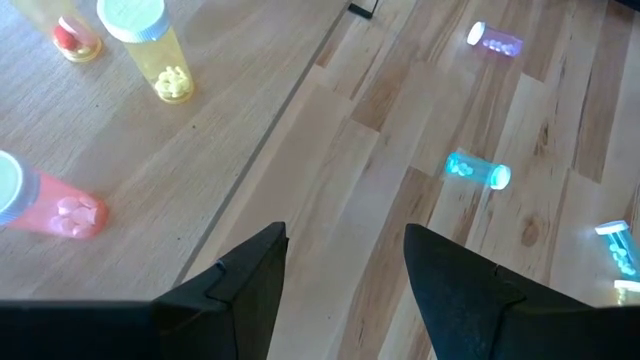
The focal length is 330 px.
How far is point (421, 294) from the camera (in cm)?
9.3
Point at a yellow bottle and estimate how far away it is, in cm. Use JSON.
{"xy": [134, 19], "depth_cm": 13.3}
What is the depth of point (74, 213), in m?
0.147
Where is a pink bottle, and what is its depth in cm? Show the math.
Pixel: (45, 206)
Opposite edges: (31, 230), (56, 179)
Apparent size = sqrt((56 - 31)^2 + (230 - 179)^2) = 57 px
Real size: about 2.3 cm
Depth = focal length * real size / apparent size = 330 * 2.3 / 57 = 13.3 cm
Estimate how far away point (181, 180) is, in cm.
17.6
